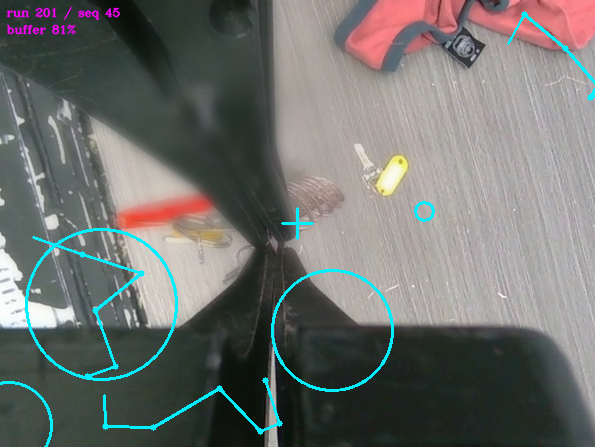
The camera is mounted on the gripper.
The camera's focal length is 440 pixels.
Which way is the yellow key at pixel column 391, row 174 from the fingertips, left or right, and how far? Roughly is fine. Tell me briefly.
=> 12 cm right, roughly.
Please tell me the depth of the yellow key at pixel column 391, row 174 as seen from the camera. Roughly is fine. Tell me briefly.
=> Maybe 49 cm.
